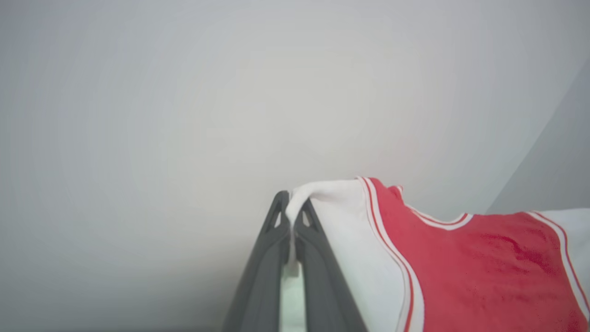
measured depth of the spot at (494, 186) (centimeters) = 41.4
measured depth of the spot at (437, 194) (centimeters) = 40.1
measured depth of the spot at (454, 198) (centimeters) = 40.6
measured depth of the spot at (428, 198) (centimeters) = 39.9
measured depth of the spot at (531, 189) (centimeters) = 40.2
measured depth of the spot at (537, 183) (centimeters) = 39.7
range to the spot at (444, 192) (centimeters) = 40.5
